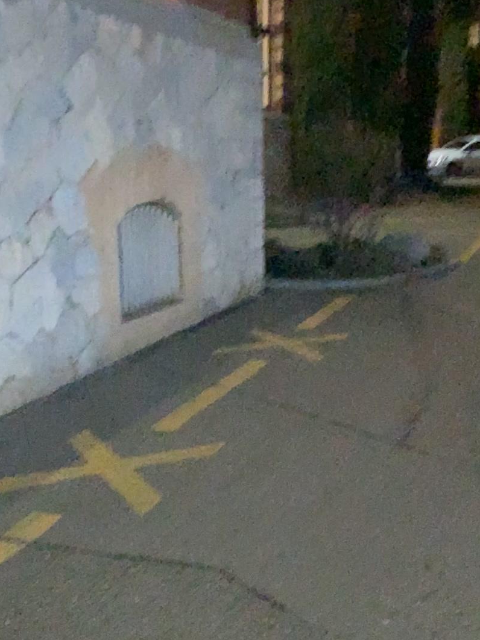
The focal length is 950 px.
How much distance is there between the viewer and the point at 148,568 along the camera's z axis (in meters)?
3.41

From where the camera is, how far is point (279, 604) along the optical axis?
3127mm

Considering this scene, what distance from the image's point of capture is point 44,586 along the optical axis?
128 inches

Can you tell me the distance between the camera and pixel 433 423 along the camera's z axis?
4.97m

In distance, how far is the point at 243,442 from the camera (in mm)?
4723

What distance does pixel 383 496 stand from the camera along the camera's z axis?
4085 millimetres

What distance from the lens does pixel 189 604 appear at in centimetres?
314

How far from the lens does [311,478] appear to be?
14.1 feet
